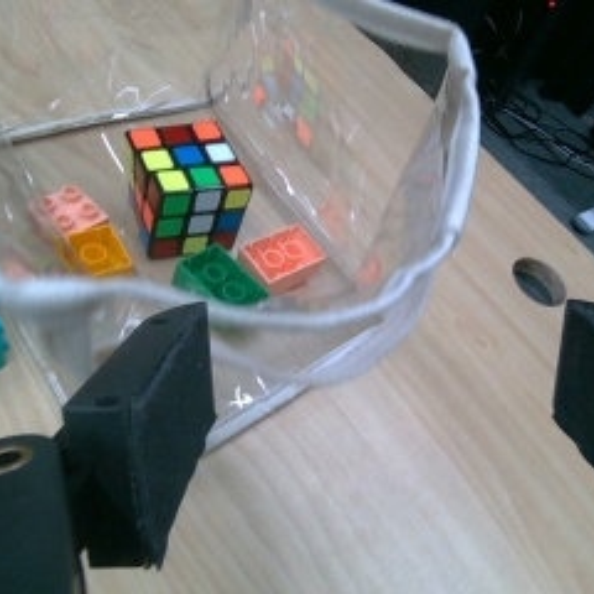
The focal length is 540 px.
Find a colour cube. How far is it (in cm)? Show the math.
Position in the image: (191, 181)
Edges: (133, 195), (251, 182)
Size in pixels = √((251 - 133)² + (195 - 182)²) = 119 px
Actual size ≈ 6.9 cm
Distance from the camera = focal length × actual size / size in pixels = 540 × 6.9 / 119 = 31.3 cm
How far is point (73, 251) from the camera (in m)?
0.29
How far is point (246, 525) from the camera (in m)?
0.26
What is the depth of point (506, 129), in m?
1.86
